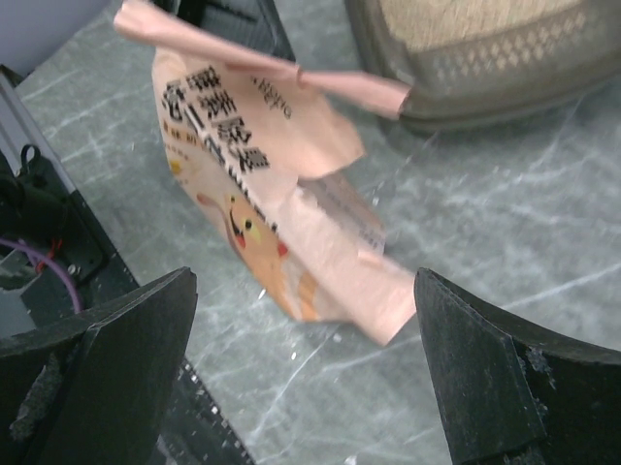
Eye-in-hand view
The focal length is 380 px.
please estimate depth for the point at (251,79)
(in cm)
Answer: about 27.9 centimetres
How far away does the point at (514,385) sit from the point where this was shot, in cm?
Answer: about 7.3 centimetres
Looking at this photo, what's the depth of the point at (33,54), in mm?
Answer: about 592 millimetres
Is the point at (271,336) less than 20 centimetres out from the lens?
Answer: no
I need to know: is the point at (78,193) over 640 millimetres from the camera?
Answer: no
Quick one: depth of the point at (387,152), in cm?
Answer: about 40.6 centimetres
